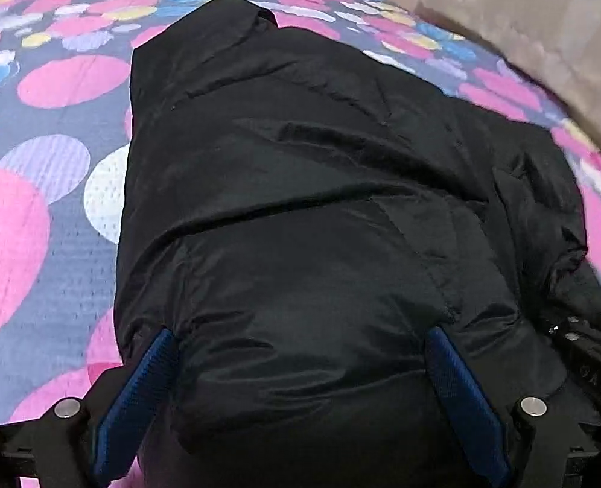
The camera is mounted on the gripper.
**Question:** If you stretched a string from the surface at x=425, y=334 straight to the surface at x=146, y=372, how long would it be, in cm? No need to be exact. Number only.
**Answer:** 8

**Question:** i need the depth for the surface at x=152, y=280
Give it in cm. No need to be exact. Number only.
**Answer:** 12

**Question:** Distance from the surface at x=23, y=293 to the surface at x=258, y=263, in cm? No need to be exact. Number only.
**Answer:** 16

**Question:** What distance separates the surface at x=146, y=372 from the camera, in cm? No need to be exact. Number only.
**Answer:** 9

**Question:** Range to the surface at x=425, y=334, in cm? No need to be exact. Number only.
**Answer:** 11

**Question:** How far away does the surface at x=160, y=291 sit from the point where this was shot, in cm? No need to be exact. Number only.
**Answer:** 12

